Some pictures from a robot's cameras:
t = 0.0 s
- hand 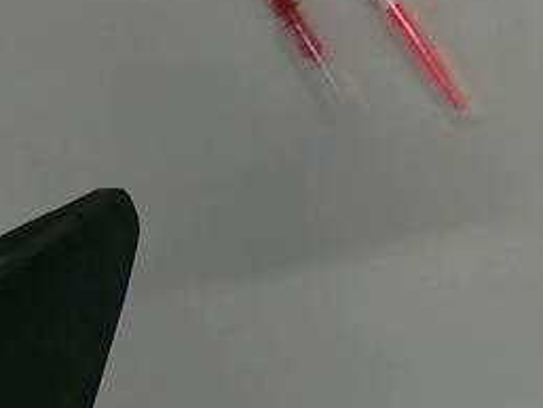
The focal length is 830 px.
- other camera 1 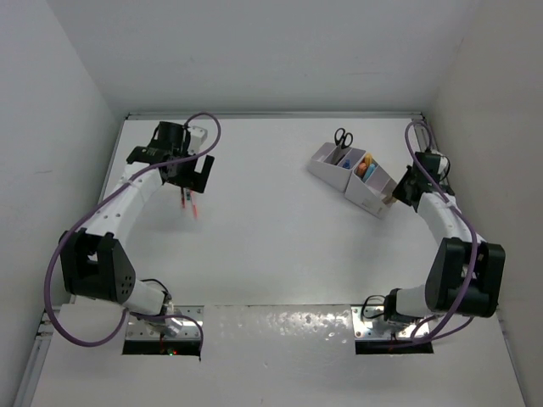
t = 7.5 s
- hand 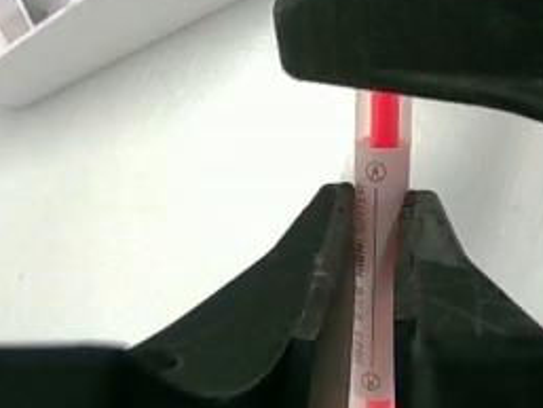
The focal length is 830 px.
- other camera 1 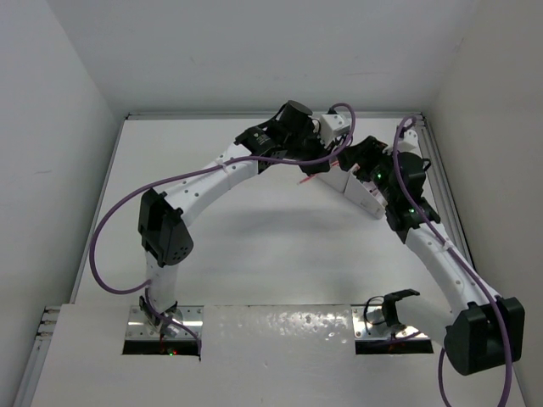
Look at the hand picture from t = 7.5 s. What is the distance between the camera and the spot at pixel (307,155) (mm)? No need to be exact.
390 millimetres
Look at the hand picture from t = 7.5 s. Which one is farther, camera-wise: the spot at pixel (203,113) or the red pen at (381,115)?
The spot at pixel (203,113)
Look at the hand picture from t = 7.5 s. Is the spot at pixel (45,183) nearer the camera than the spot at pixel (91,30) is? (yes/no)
No
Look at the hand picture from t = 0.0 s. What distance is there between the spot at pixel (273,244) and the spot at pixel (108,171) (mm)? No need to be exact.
71 millimetres
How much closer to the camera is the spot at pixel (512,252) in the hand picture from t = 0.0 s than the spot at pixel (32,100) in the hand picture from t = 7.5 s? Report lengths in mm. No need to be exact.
84 millimetres
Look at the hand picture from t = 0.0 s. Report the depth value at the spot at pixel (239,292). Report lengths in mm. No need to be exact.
350 millimetres
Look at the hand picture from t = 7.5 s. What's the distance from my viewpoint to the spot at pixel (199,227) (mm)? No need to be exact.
393 millimetres
